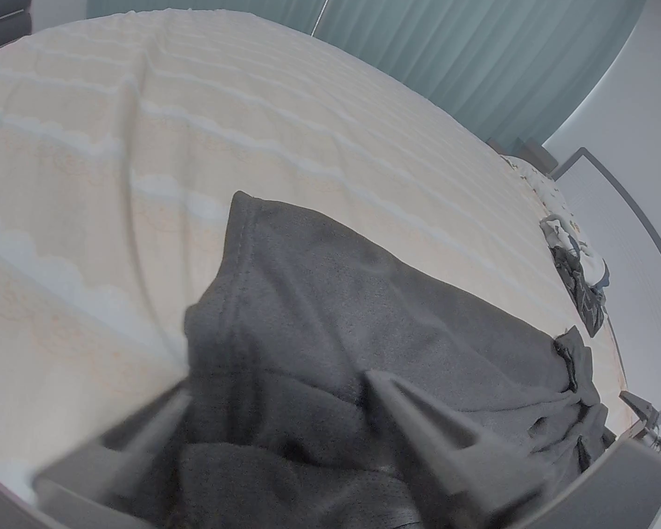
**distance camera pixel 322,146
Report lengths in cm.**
20.3

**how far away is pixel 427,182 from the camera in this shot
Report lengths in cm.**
28.0

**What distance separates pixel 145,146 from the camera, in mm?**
110

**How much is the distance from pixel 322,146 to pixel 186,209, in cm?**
14.3

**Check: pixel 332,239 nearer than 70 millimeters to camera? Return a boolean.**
False

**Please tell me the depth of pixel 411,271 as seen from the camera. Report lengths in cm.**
16.1

